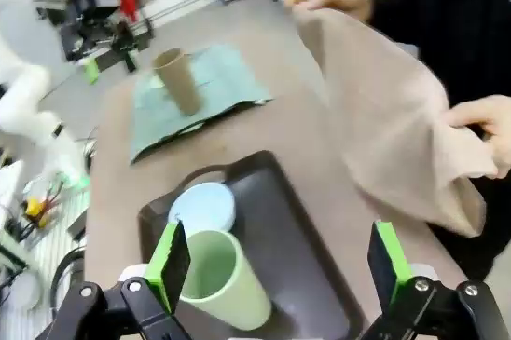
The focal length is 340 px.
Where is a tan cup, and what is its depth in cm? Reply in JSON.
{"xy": [171, 64], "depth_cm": 72.5}
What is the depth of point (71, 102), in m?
3.258
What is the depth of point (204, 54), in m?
1.036
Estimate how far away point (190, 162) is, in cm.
71.5
